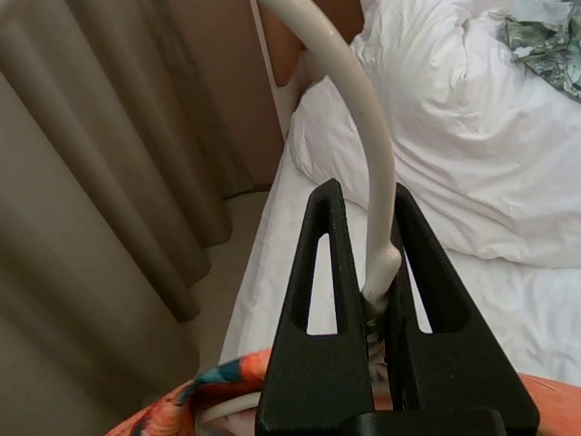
depth of the bunched duvet at [502, 151]
(in feet) 2.9
What is the distance between the camera and the spot at pixel [334, 11], in feet? 4.9
What's the distance to the spot at pixel [71, 286] from the camera position, in feet? 4.7
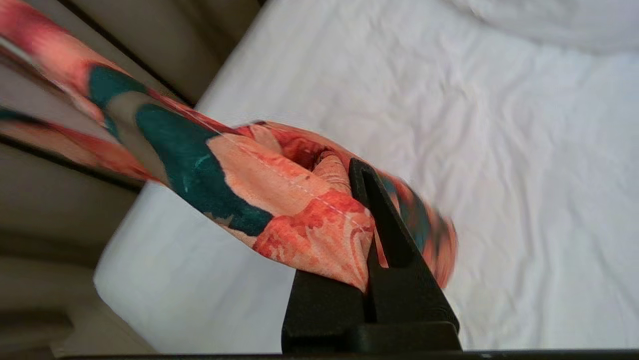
depth of the spot at pixel [117, 40]
(in feet) 3.9
What is the distance between the camera and the spot at pixel [559, 33], in feet? 2.4
What's the distance to the spot at pixel [539, 105] from the camera position, in feet? 2.3
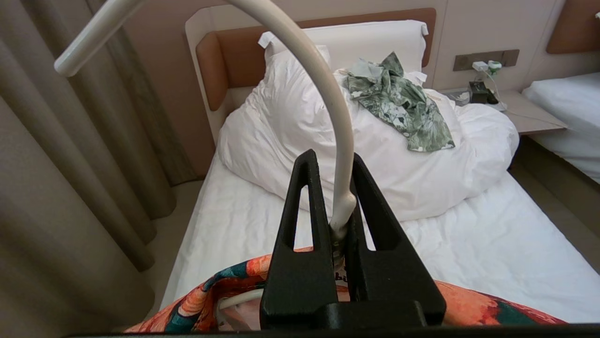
depth of the spot at pixel [302, 89]
(in feet) 3.3
What is the distance between the camera and the spot at pixel [43, 270], in feet? 4.2
What's the distance to the spot at pixel [71, 221] from the camera position, in feet? 4.3
